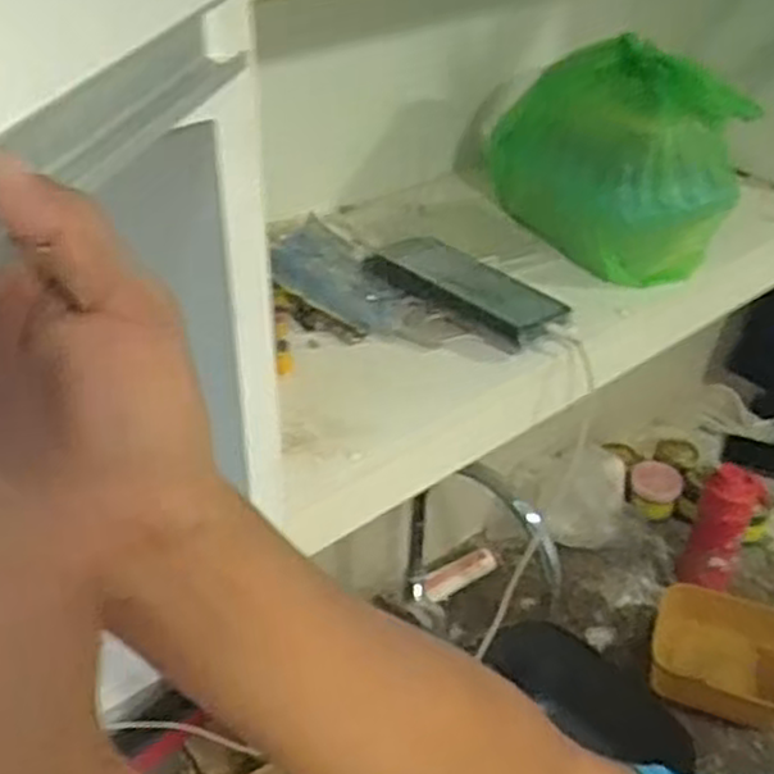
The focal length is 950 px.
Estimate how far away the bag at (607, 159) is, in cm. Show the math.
Edge pixels: (522, 94), (723, 223)
Actual size ~ 22.0 cm
Size in the image = sqrt((723 - 522)**2 + (223 - 94)**2) = 239 px
Distance from the camera = focal length * actual size / size in the image = 950 * 22.0 / 239 = 87.4 cm
